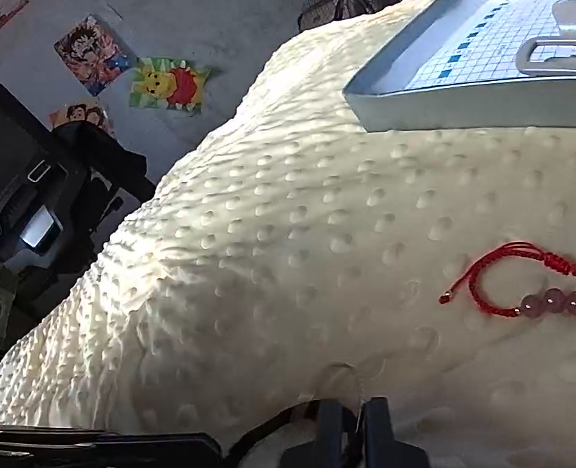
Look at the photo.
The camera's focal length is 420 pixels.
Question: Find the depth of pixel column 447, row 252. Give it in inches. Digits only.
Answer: 6.2

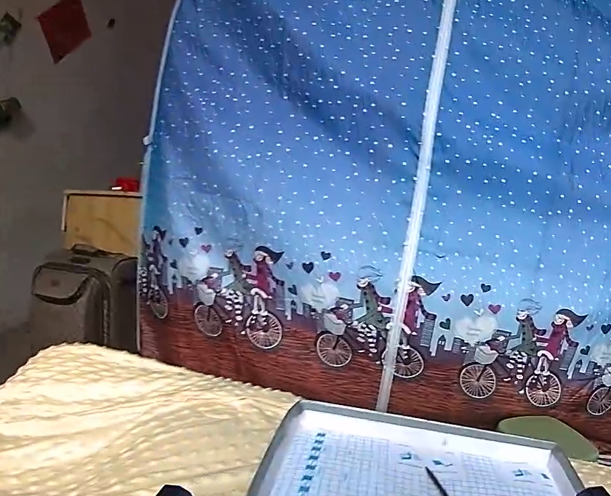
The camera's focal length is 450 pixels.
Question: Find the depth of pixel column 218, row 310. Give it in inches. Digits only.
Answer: 47.3

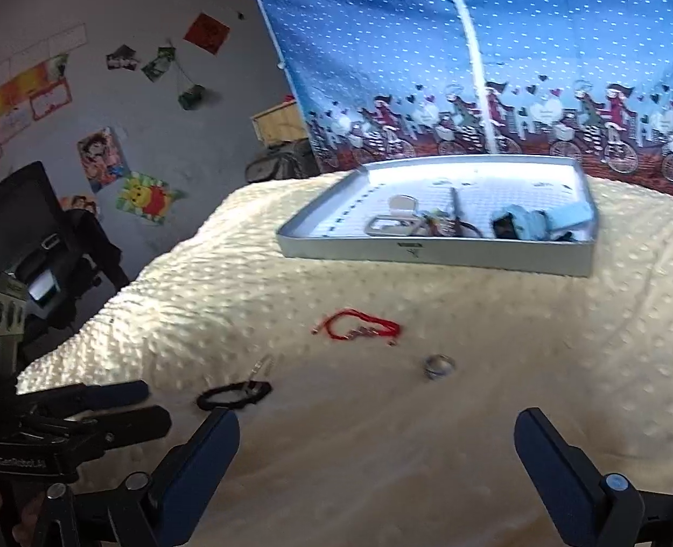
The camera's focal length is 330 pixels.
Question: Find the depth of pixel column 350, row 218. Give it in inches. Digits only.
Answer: 17.4

